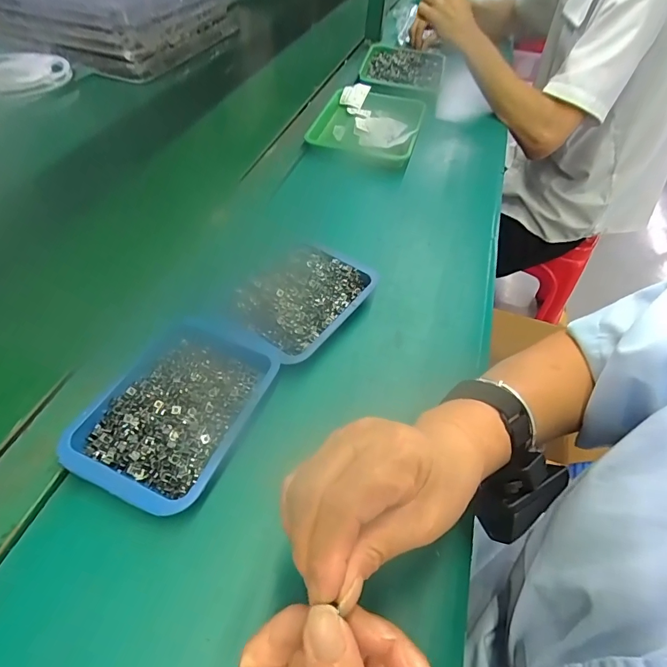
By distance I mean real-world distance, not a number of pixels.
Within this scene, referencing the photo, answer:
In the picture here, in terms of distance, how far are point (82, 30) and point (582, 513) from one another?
39.57 inches

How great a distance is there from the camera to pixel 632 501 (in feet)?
0.727

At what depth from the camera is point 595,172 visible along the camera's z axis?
906mm

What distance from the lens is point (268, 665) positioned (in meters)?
0.169

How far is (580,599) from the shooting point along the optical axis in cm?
22.0

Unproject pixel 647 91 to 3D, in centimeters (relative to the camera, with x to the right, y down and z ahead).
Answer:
(58.7, -45.2, 77.0)

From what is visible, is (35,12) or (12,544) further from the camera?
(35,12)

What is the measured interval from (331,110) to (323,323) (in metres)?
0.516

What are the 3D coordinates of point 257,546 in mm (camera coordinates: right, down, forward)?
(-62, 172, 331)

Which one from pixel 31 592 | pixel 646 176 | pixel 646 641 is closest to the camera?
pixel 646 641

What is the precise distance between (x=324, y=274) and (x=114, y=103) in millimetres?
686

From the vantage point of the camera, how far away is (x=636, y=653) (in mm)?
181

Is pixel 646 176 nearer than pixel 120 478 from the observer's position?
No

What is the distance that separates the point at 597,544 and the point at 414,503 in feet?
0.386

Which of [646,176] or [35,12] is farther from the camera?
[646,176]

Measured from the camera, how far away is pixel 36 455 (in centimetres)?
31.6

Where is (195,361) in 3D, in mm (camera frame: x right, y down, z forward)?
(-124, 25, 368)

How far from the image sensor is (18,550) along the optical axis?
0.276m

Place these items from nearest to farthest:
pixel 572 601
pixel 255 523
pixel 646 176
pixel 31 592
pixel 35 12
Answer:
pixel 572 601 → pixel 31 592 → pixel 255 523 → pixel 35 12 → pixel 646 176

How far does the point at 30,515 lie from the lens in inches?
11.39

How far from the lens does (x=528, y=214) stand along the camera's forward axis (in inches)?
39.39

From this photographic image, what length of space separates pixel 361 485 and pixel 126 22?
0.877m

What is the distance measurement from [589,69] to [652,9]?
10.5 cm
